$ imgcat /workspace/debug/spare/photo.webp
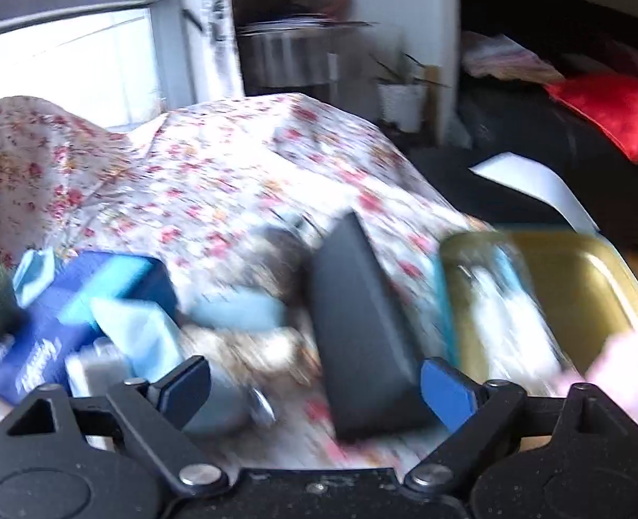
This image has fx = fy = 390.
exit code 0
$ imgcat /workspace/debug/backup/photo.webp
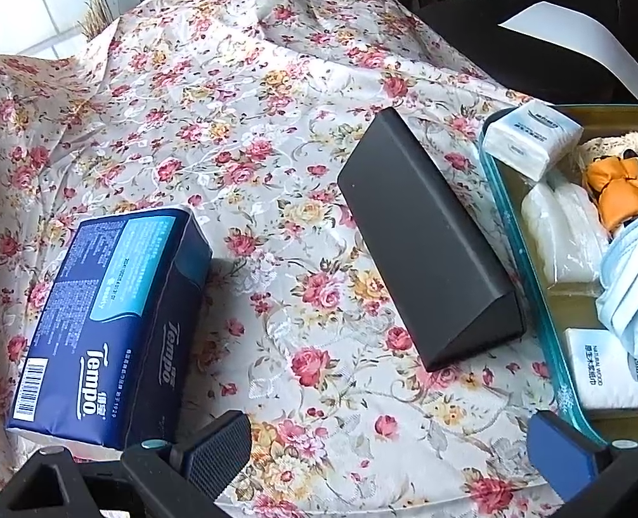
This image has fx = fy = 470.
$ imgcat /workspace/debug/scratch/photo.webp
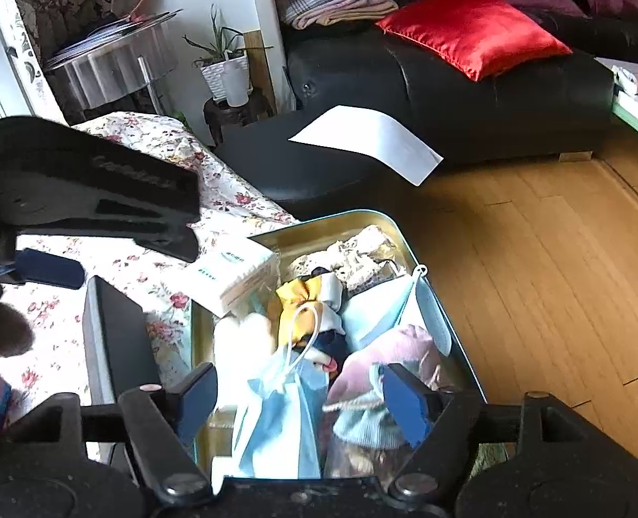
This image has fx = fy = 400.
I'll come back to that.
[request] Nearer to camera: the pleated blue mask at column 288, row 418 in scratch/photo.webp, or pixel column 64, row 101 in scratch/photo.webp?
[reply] pleated blue mask at column 288, row 418 in scratch/photo.webp
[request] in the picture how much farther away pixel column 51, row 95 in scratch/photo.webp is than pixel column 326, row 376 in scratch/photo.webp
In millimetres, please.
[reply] 507
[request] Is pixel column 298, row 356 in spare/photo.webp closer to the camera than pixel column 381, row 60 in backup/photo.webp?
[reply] yes
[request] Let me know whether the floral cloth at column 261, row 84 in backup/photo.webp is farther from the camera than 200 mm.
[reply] yes
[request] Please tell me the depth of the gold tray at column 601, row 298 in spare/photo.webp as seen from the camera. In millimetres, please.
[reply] 310
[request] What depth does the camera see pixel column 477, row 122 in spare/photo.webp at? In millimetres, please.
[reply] 891
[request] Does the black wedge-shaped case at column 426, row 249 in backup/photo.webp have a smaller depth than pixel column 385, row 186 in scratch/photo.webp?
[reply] yes
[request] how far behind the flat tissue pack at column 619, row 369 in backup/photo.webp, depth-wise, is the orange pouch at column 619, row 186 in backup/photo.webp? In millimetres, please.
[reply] 64
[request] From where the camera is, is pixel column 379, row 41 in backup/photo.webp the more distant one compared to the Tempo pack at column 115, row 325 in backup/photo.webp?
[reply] yes
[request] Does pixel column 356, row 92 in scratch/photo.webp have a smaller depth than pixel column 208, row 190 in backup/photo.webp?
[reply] no
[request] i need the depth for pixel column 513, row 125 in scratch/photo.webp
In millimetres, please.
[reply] 928
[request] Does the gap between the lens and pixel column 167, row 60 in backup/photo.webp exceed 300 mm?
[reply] yes
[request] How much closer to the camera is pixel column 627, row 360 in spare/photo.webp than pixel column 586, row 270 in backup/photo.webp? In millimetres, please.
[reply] 72
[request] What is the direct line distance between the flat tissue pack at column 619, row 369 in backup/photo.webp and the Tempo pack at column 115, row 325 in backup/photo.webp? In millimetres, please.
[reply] 280
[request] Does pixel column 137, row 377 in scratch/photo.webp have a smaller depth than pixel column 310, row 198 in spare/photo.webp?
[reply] yes
